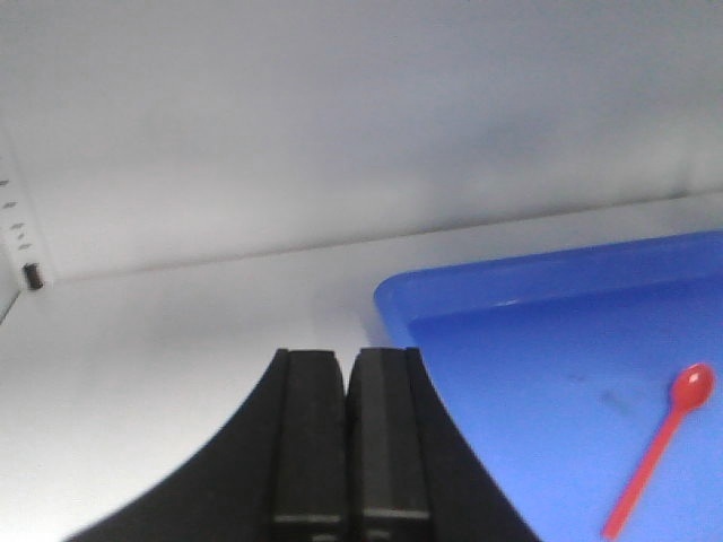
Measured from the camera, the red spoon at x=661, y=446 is 305 mm away.
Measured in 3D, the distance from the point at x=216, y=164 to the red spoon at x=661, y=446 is 395 mm.
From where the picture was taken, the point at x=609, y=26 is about 523 mm away.
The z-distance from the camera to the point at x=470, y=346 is 389 mm.
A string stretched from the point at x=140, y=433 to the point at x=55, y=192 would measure 250 mm.
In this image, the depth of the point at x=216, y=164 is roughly 500 mm.
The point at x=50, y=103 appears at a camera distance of 451 mm.
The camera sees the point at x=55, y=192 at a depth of 481 mm.
